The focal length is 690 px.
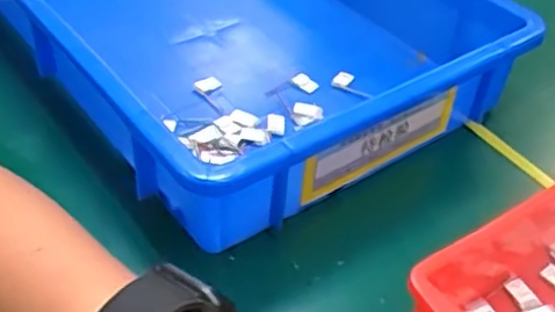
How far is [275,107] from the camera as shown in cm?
51.3

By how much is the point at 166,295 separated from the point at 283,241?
18.2cm

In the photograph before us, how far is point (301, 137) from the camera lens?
1.189 ft

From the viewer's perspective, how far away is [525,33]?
1.511 ft

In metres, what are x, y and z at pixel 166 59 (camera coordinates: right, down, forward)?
(-0.089, -0.077, 0.548)

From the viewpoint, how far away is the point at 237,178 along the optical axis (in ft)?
1.135

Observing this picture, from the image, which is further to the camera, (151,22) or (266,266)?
(151,22)

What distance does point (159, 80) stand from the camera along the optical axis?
0.562 meters

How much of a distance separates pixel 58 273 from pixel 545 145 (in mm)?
414

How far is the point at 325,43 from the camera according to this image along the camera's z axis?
557mm

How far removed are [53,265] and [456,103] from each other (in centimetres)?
30.7

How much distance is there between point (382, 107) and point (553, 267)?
0.429 feet

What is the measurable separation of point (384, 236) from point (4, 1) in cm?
36.3

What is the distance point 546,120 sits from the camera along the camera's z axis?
0.561 metres

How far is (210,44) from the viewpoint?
1.816 feet

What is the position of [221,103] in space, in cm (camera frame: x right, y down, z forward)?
(-4.2, -3.9, 50.9)

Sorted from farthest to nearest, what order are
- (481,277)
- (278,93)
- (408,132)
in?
1. (278,93)
2. (408,132)
3. (481,277)

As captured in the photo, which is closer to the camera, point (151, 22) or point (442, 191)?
point (442, 191)

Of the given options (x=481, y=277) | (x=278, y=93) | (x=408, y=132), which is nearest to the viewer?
(x=481, y=277)

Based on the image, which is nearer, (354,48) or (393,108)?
(393,108)

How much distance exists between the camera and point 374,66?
537mm

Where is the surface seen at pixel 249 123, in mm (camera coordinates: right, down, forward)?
(-20, -23, 478)

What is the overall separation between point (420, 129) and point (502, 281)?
11.5 centimetres
